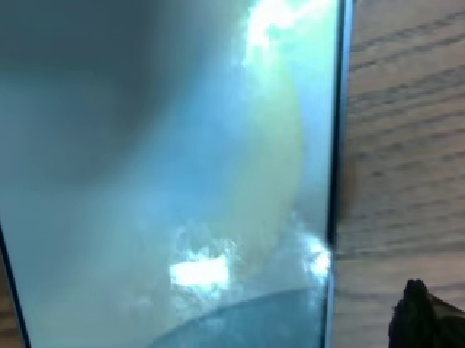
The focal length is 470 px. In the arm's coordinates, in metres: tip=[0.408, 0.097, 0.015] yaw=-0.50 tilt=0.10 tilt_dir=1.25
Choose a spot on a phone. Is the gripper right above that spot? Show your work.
Phone: pixel (144, 0)
Where the gripper would land: (173, 272)
Gap right in the picture ~ -0.005 m
Gap up in the picture ~ 0.060 m
Picture right, in the arm's axes = (cos(yaw), sin(yaw)) = (cos(-0.50), sin(-0.50)) = (0.878, -0.479)
Picture up, in the arm's axes = (-sin(yaw), cos(yaw)) = (0.479, 0.878)
Move = gap right * picture right + gap up * picture up = -0.005 * (0.878, -0.479) + 0.060 * (0.479, 0.878) = (0.024, 0.055) m
Goal = tip + move = (0.408, 0.097) + (0.024, 0.055) = (0.432, 0.152) m
Distance to move = sqrt(0.024**2 + 0.055**2) = 0.060 m
Lined up (within 0.02 m)? 0.060 >= 0.02, so no
